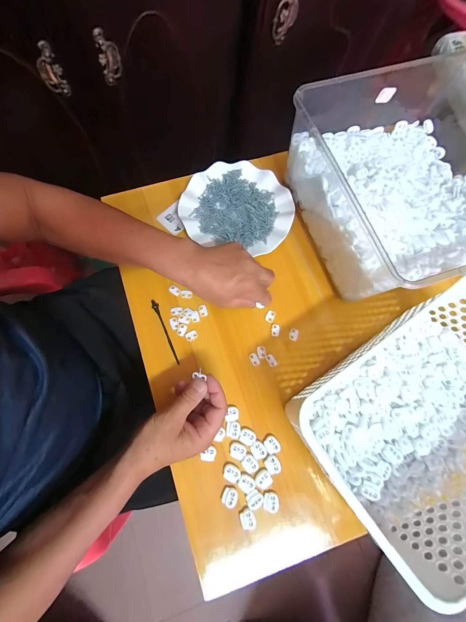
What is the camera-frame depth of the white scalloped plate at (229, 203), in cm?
44.6
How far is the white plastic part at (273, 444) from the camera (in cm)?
35.7
